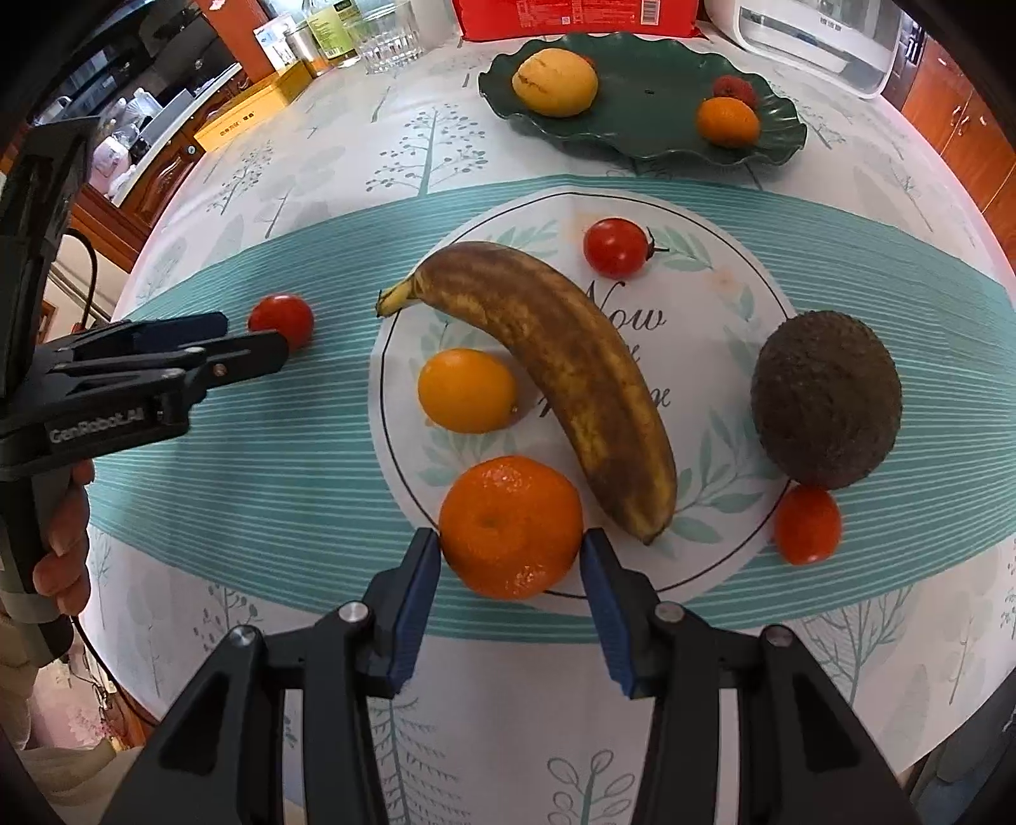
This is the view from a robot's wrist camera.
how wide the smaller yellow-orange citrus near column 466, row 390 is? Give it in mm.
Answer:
38
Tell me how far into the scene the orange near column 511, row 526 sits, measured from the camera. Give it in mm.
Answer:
108
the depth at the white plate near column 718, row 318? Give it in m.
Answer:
0.149
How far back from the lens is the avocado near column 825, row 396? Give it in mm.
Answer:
84
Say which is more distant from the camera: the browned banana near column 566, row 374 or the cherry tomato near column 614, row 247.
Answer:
cherry tomato
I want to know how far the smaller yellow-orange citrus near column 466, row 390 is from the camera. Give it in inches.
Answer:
5.1
